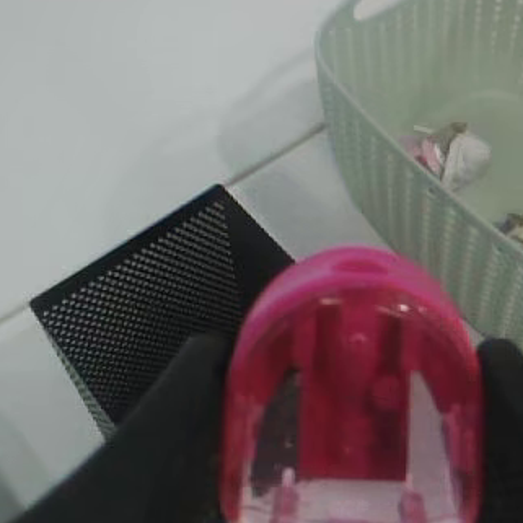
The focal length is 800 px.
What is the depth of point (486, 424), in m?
0.103
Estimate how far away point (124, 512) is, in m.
0.075
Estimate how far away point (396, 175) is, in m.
0.315
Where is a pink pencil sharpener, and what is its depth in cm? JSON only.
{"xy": [352, 413], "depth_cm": 10.8}
